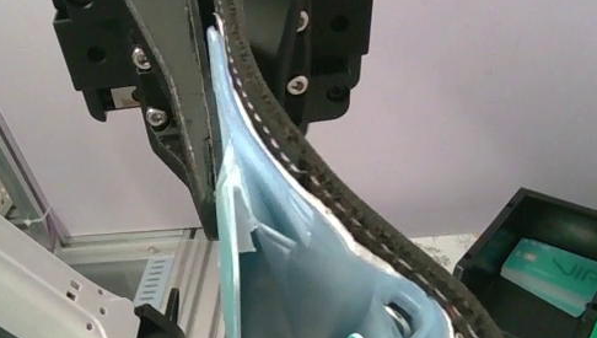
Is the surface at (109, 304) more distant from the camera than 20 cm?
Yes
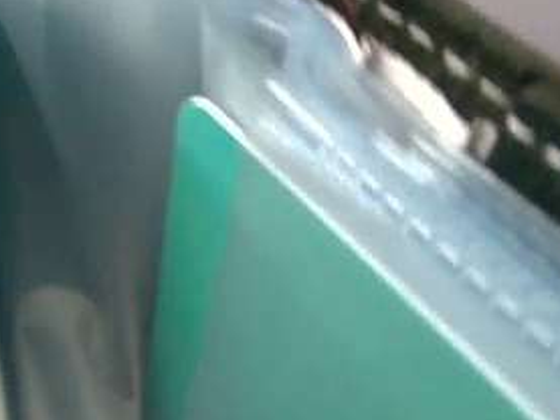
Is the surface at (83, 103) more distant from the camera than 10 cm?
No
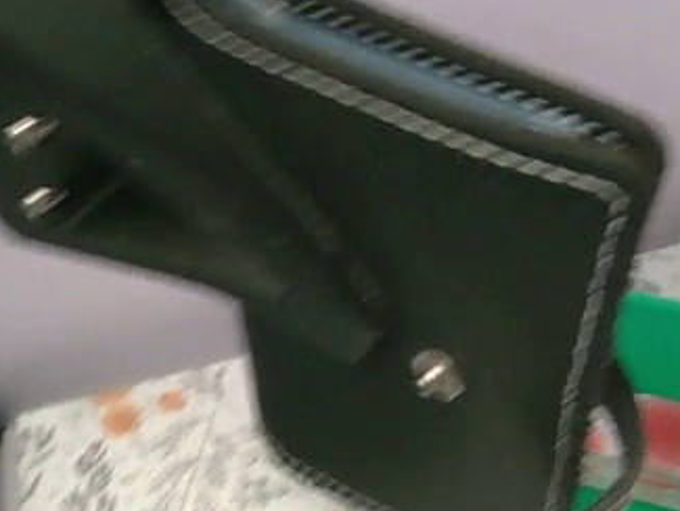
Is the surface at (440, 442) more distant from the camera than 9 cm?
Yes
